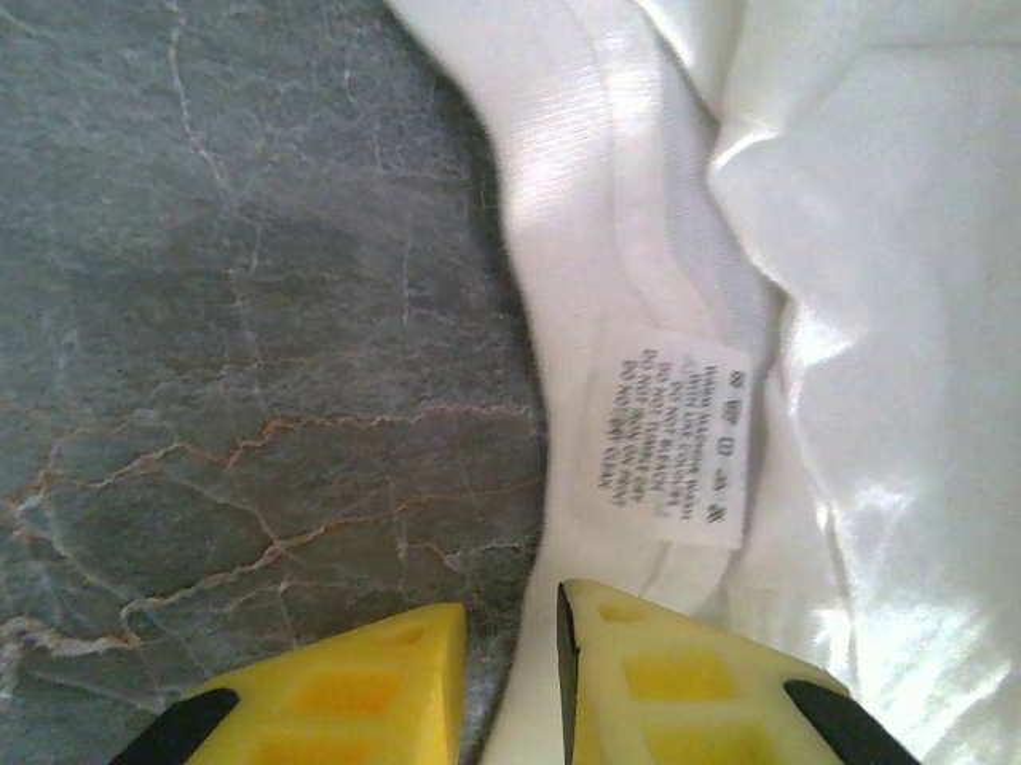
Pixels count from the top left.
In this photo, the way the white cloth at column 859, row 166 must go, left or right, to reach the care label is left.
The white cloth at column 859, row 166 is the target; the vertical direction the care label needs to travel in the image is up.
